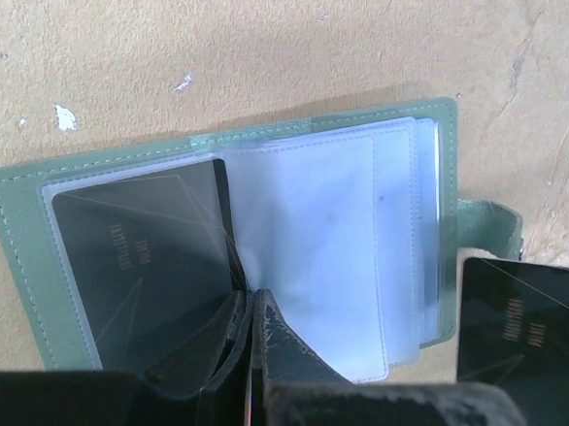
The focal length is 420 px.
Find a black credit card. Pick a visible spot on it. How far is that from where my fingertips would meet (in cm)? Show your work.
Where the fingertips would meet: pixel (253, 299), depth: about 14.8 cm
Black credit card: pixel (144, 225), depth: about 13.1 cm
Ahead = object depth - fingertip depth = 13.1 - 14.8 = -1.7 cm
Right of the fingertips: about -3.4 cm
Down from the fingertips: about -2.6 cm
Distance = sqrt(ahead^2 + right^2 + down^2) = sqrt((-1.7)^2 + (-3.4)^2 + (-2.6)^2) = 4.6 cm
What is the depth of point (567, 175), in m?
0.219
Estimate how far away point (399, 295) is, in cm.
16.5
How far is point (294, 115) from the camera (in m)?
0.149
